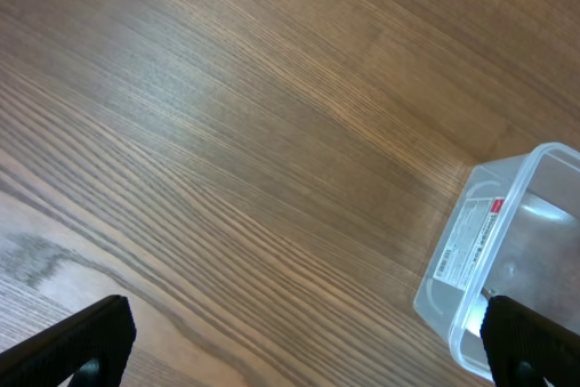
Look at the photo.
Q: Compute the lateral displacement of the container near (547,206) from the center of the fingertips. (in m) Format: JSON Positive means right.
A: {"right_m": 0.244}
Q: Along the line the hand is pointing, how far ahead of the fingertips does the container near (547,206) lie (m)? Format: JSON
A: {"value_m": 0.260}
